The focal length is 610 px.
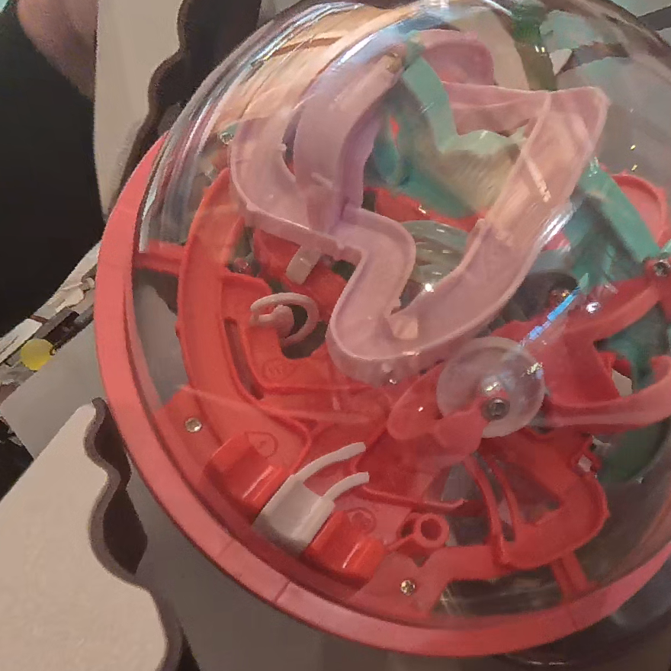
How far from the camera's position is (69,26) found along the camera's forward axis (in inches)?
12.05

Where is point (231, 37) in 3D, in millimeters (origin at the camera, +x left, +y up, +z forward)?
(31, 95, 231)

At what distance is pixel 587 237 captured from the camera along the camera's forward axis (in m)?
0.10

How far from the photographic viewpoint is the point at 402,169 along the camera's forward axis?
0.12m

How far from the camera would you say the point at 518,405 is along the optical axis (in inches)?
3.85

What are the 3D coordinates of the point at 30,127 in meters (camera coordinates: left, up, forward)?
(0.138, 0.093, 0.339)

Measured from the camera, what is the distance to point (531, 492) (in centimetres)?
10.1

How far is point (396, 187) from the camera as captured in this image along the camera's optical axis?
0.12m

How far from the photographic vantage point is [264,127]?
0.407 feet

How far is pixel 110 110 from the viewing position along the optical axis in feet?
0.61

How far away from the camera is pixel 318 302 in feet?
0.38

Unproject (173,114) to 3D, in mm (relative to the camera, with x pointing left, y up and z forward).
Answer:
(44, 61, 202)
